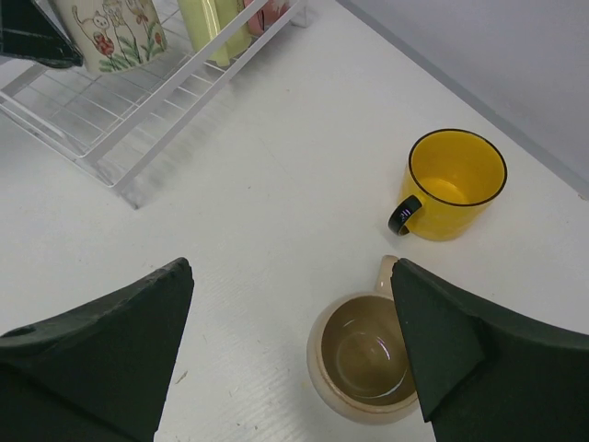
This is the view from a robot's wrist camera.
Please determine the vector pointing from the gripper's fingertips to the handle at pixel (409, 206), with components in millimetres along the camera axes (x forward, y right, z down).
(177, 105, -33)
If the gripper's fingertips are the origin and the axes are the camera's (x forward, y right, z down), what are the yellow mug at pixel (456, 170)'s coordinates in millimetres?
(236, 175, -75)
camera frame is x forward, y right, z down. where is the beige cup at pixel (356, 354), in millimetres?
(338, 57, 123)
